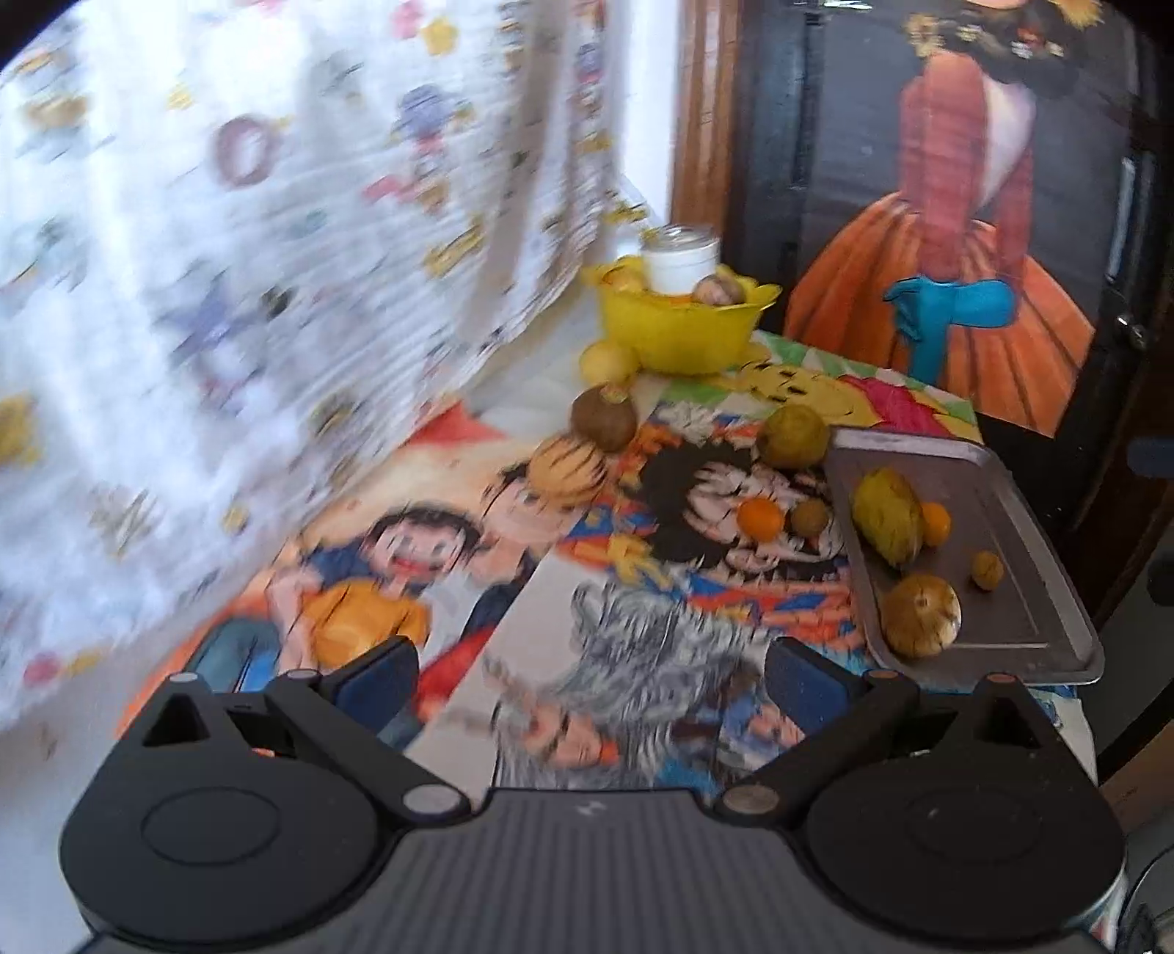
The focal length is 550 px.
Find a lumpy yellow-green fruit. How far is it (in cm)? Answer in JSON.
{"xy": [886, 508], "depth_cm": 33.6}
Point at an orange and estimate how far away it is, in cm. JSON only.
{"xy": [760, 518], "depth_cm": 35.6}
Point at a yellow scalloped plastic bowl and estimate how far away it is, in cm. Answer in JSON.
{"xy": [674, 336], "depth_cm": 52.5}
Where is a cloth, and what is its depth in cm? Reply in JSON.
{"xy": [275, 223], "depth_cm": 19.1}
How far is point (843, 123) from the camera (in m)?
0.633
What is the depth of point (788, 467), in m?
0.429
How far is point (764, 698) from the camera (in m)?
0.257
